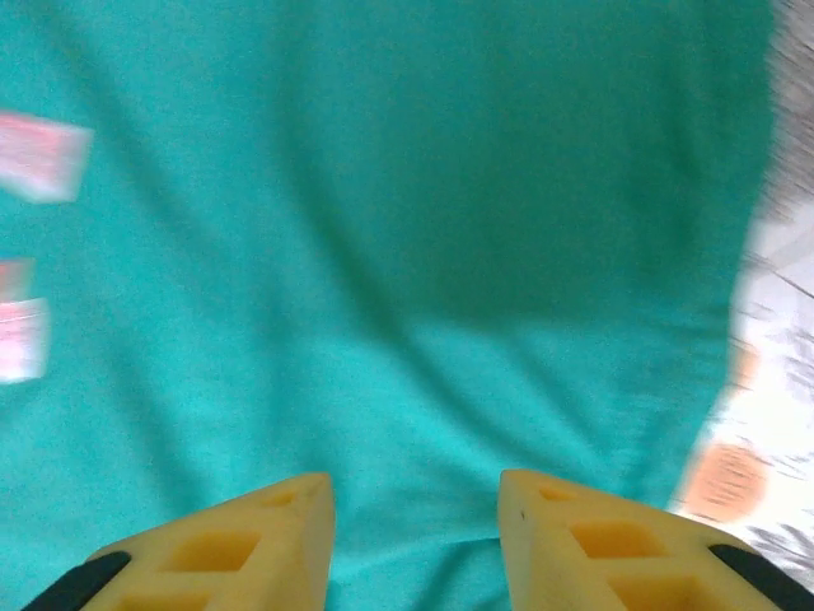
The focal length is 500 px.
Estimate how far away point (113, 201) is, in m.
0.147
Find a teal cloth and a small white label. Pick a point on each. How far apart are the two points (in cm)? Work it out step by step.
Teal cloth: pixel (408, 248), depth ~ 15.1 cm
Small white label: pixel (23, 318), depth ~ 14.9 cm
Difference across the image ~ 11.9 cm
Depth difference = 15.1 - 14.9 = 0.2 cm
Straight-line distance = sqrt(difference across the image**2 + depth difference**2) = sqrt(11.9**2 + 0.2**2) = 11.9 cm
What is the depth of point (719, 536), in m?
0.066
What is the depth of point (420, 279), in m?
0.152
